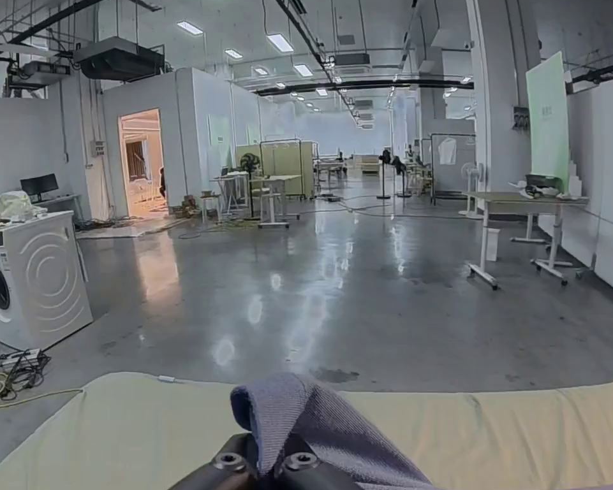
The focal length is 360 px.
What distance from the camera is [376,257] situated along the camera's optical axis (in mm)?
3712

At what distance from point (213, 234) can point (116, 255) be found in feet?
4.532

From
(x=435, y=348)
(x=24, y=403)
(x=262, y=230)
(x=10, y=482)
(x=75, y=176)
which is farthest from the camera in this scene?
(x=75, y=176)

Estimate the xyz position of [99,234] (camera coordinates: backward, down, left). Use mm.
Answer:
(-5604, -235, 3549)

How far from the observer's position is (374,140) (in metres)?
6.599

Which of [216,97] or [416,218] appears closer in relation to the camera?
[416,218]

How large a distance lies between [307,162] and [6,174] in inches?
215.76

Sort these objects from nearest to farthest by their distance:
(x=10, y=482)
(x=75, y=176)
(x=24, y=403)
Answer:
(x=10, y=482) < (x=24, y=403) < (x=75, y=176)

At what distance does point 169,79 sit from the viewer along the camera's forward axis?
6.220 meters

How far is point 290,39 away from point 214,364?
683.0 centimetres

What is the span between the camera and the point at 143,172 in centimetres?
692.7

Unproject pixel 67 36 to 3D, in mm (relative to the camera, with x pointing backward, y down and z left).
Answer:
(-4951, -3955, 4144)

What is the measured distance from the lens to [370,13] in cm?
643.3

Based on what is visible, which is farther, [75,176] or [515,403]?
[75,176]

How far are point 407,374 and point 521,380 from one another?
59.0 cm

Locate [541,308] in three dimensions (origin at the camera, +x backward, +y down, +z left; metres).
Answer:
(-2.305, 0.422, -1.739)

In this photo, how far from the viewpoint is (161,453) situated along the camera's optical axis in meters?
0.628

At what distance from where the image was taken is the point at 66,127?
19.221 ft

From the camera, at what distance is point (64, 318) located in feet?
6.590

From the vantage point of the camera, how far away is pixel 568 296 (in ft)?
8.057

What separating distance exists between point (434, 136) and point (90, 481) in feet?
22.703

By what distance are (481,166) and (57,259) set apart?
228.90 inches

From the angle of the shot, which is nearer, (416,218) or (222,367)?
(222,367)
